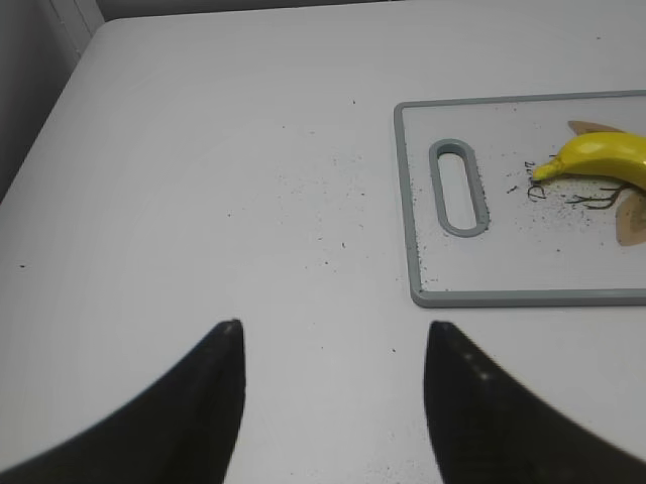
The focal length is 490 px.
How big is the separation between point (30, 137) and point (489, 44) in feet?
1.70

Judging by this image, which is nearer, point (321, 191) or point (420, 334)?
point (420, 334)

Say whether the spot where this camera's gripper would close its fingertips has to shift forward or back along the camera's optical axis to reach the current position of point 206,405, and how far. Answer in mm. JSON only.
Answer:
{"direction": "back", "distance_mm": 31}

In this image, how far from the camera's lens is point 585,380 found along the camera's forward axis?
0.33 meters

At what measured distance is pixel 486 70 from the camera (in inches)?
20.72

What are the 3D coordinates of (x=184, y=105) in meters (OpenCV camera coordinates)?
(-0.152, -0.130, 0.533)

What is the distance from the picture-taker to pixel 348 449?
310mm

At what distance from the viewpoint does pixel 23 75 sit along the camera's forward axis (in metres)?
0.55

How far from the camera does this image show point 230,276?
39.4 centimetres

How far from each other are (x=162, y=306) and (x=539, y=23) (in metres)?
0.51

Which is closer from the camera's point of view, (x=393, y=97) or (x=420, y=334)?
(x=420, y=334)

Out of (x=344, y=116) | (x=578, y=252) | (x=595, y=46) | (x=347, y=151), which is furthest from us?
(x=595, y=46)

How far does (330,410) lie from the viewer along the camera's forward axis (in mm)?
325

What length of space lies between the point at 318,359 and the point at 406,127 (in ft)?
0.81

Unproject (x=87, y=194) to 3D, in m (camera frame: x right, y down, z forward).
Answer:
(-0.222, -0.031, 0.463)

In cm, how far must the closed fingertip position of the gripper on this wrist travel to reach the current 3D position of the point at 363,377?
22.8

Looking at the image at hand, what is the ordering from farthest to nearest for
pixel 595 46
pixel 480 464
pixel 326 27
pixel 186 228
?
1. pixel 326 27
2. pixel 595 46
3. pixel 186 228
4. pixel 480 464

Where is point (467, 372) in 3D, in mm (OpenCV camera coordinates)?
(26, 27, 92)

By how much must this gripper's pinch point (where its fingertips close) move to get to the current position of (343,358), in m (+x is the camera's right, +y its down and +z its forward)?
(0.010, 0.059, 0.225)

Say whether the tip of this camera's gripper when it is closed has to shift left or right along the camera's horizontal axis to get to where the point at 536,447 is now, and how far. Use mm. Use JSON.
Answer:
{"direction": "right", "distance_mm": 27}

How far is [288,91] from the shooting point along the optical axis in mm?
533

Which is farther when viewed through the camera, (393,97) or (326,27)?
(326,27)

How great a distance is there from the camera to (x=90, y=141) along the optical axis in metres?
0.51

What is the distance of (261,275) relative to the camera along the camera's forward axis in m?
0.39

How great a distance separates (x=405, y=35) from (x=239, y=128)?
0.23 meters

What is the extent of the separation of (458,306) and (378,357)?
0.235ft

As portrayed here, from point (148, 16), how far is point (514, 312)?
23.78 inches
